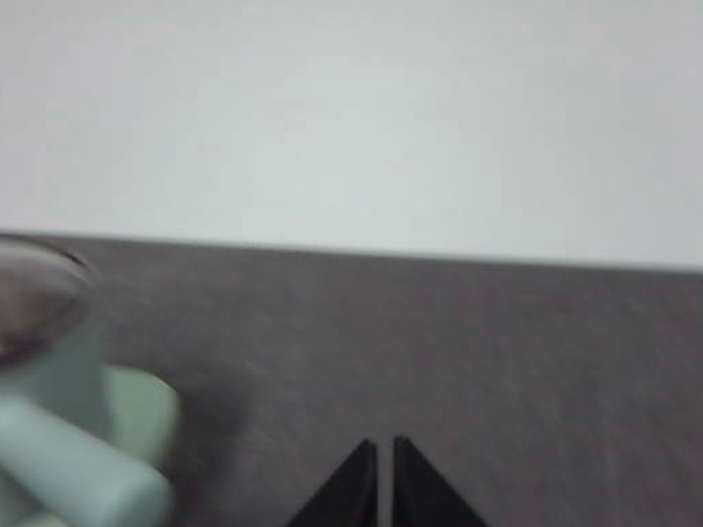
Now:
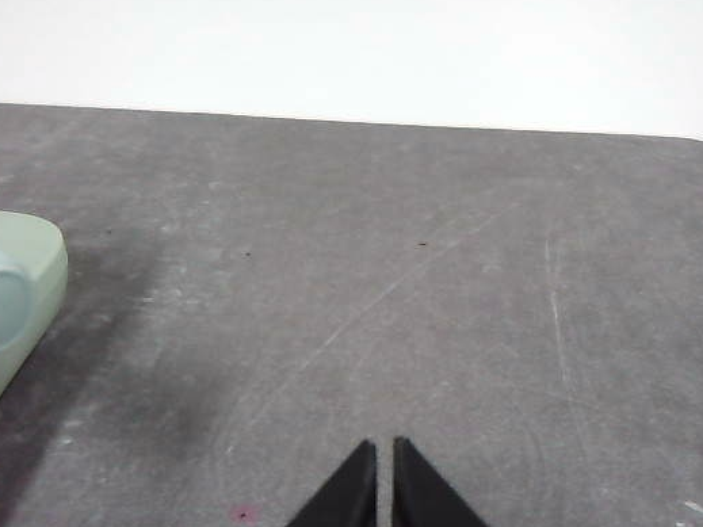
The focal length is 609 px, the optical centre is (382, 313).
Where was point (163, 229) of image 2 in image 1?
[251, 368]
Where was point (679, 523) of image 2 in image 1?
out of view
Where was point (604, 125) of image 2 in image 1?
[666, 261]
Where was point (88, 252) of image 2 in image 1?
[187, 392]
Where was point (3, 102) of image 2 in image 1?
[118, 237]
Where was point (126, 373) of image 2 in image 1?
[216, 518]
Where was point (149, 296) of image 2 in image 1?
[238, 438]
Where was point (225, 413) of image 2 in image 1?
out of view
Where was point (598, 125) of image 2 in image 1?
[659, 261]
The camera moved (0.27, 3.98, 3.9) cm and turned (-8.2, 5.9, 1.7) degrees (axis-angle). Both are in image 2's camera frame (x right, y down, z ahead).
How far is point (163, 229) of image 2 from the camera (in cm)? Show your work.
Match in image 1: (251, 368)
Lens distortion: small
Corrected for the turn = (251, 368) rotated by (8.2, -5.9, -1.7) degrees = (185, 286)
Disparity in y = 286 - 229 = 57 px
Pixels from centre = 286 - 313 = -27 px
Depth = (focal length · move down - pixels from centre · move ahead) / disparity = (609 · 3.98 - (-27) · 3.9) / 57 = (2423.82 - (-105.3)) / 57 = 2529.12 / 57 = 44.4 cm
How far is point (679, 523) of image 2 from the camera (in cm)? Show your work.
Match in image 1: out of view, so can't triangulate
Depth by eye ≈ 25.8 cm
